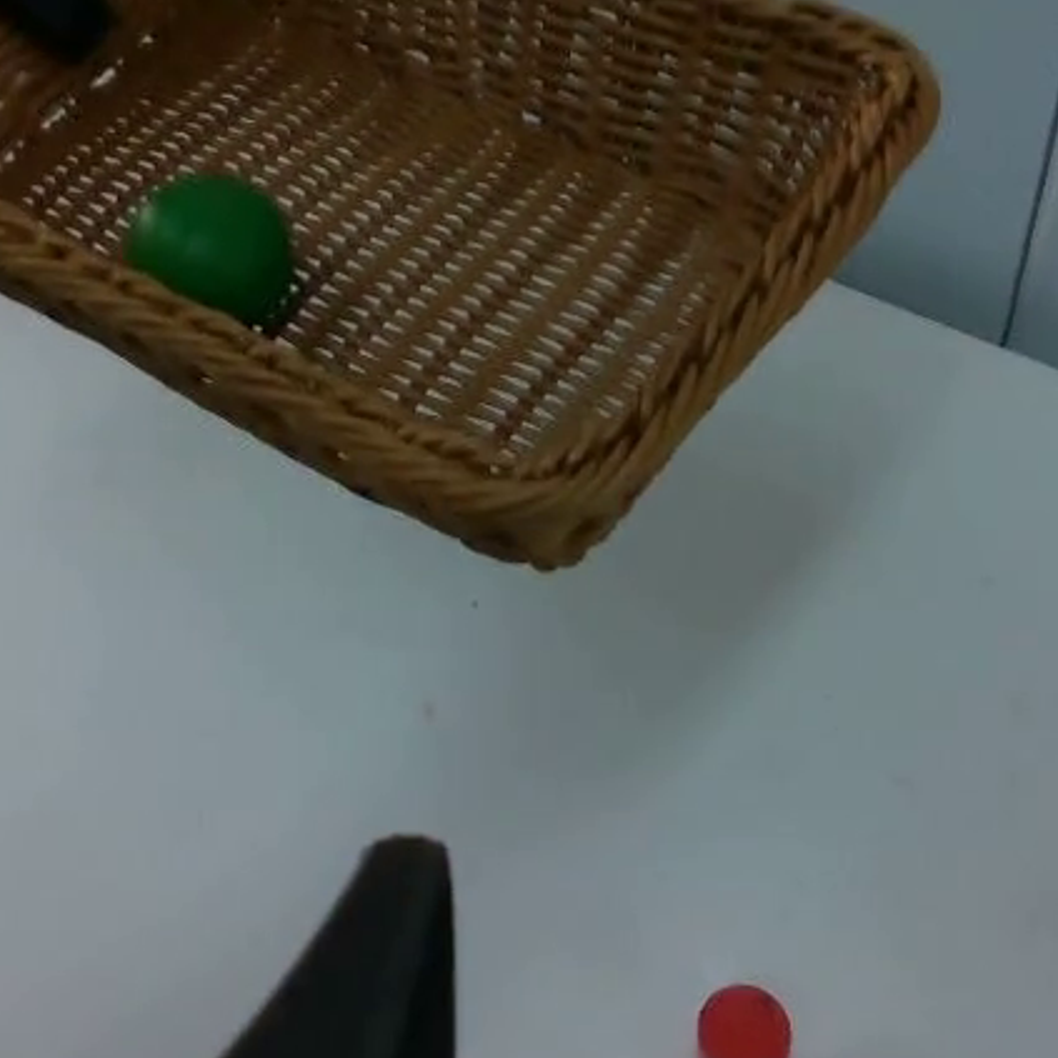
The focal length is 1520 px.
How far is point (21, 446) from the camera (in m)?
0.751
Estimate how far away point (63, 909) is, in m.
0.580
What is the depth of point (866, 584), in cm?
66.4
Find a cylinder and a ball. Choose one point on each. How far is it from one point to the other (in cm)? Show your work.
Cylinder: pixel (744, 1034), depth ≈ 47.0 cm
Ball: pixel (213, 248), depth ≈ 42.9 cm
Difference in the image plane ≈ 28.0 cm
Depth difference = 47.0 - 42.9 = 4.1 cm
Straight-line distance = √(difference in the image plane² + depth difference²) = √(28.0² + 4.1²) = 28.3 cm
